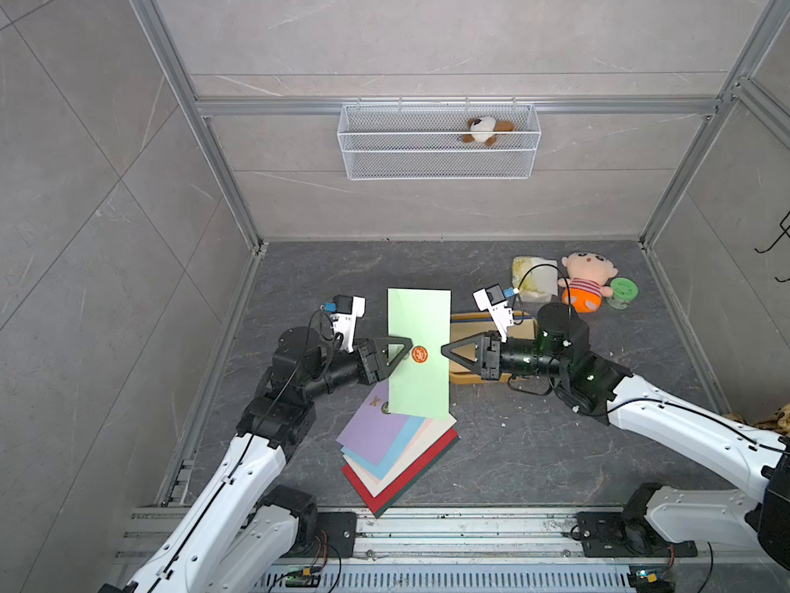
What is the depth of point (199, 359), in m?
1.031
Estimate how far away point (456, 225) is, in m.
1.248
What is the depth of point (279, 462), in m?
0.525
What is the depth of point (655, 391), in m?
0.539
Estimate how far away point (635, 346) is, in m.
1.004
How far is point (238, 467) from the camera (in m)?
0.491
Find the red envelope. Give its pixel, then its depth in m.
(379, 504), 0.779 m
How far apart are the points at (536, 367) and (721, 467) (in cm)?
24.4
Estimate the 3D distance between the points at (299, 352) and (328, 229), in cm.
73.2
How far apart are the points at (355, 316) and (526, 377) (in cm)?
29.2
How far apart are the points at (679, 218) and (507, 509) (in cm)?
91.4
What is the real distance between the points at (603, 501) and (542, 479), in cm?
11.7
